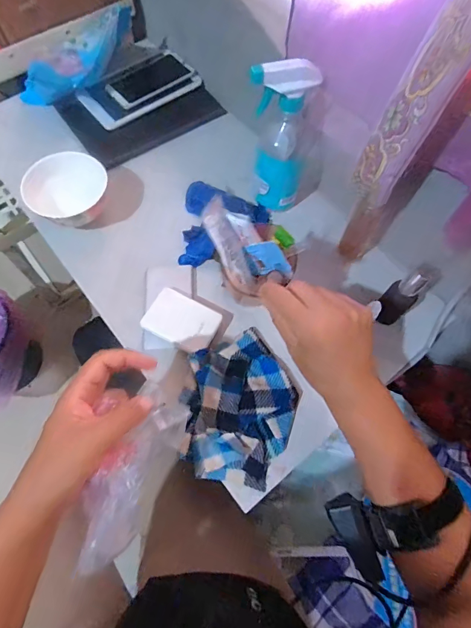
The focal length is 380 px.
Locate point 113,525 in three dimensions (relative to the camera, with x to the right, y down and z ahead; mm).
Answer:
(-108, 187, 335)

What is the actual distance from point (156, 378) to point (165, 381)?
0.012 metres

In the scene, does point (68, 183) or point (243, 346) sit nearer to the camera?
point (243, 346)

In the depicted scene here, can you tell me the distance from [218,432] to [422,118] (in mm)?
379

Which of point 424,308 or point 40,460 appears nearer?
point 40,460

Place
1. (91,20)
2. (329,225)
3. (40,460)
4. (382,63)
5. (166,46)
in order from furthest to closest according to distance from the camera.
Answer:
(166,46) → (91,20) → (329,225) → (382,63) → (40,460)

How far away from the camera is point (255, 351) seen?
50.2 cm

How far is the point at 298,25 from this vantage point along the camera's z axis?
1.429 feet

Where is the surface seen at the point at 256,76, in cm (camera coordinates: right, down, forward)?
(2.5, -27.4, 43.7)

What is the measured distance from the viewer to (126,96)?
2.242 ft

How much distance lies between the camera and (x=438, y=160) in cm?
42.8

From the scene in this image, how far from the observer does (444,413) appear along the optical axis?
58.5 centimetres

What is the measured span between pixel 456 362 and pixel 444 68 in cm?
42.0

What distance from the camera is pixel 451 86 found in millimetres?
307

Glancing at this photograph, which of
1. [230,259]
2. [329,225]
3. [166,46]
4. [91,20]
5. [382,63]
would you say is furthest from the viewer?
[166,46]

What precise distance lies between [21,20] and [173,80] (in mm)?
266

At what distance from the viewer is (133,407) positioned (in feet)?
1.112

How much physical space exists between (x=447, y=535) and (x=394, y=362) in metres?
0.243

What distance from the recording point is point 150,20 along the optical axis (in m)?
0.747

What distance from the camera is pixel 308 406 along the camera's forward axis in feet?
1.565

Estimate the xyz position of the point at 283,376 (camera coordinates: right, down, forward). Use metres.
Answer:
(0.062, 0.081, 0.490)

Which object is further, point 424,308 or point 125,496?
point 424,308

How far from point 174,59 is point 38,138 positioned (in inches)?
11.65
